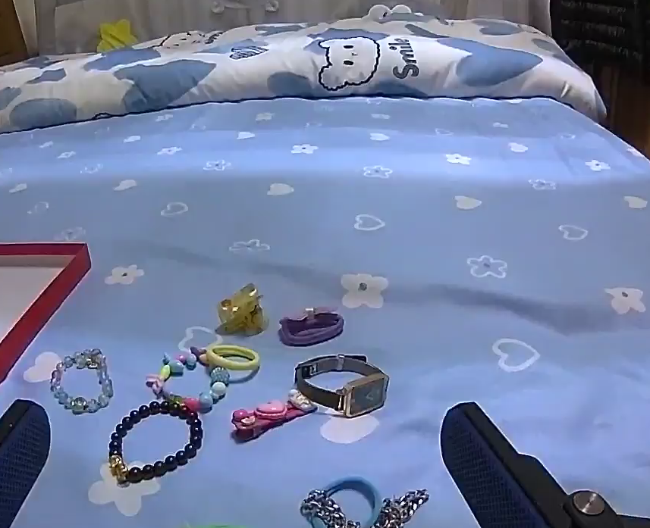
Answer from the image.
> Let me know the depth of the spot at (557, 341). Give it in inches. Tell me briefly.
Depth: 13.3 inches.
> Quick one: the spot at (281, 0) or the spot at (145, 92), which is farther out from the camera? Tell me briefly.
the spot at (281, 0)
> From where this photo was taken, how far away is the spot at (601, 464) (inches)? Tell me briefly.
It's 9.1 inches away.
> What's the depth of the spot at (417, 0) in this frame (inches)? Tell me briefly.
It's roughly 58.7 inches from the lens.
